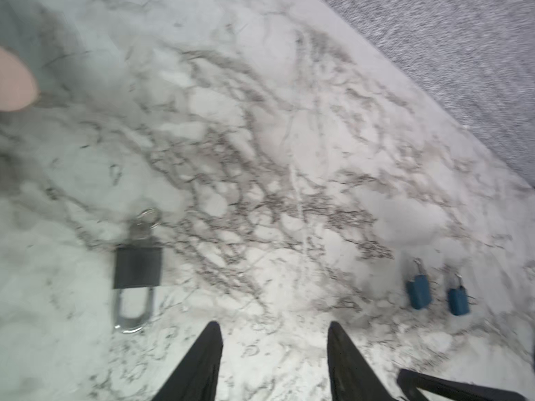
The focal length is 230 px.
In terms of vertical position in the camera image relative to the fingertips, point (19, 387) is further down.
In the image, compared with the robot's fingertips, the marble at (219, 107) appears higher.
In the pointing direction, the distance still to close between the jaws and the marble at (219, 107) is 7.8 in.
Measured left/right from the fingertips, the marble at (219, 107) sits 2.0 in to the left.
